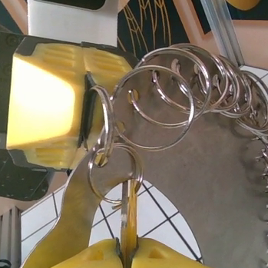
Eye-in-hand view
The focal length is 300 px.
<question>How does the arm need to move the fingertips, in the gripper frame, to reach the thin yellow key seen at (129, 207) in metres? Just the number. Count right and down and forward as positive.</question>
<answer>(0.000, -0.017, 0.003)</answer>
